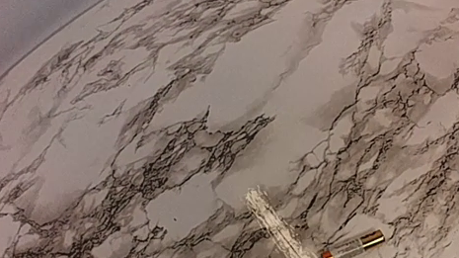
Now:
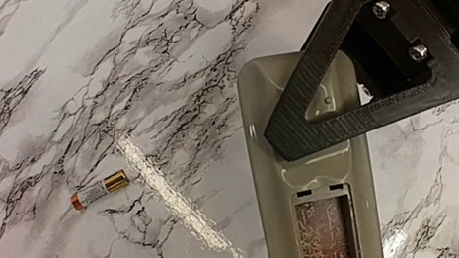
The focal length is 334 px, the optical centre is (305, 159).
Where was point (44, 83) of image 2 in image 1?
[274, 131]
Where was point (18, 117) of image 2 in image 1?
[244, 163]
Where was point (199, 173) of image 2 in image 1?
[449, 237]
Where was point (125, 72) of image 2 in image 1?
[368, 131]
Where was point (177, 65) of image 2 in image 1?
[418, 130]
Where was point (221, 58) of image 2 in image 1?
[456, 127]
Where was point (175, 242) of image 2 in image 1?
out of view
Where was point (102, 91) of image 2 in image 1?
[345, 148]
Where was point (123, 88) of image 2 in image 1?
[368, 147]
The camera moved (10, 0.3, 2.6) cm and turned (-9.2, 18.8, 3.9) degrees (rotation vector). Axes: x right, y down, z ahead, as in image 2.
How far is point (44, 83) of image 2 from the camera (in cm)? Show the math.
In image 1: (274, 131)
Lens distortion: too large to triangulate
Depth ≈ 20.6 cm
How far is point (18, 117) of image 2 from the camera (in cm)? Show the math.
In image 1: (244, 163)
Lens distortion: too large to triangulate
Depth ≈ 19.3 cm
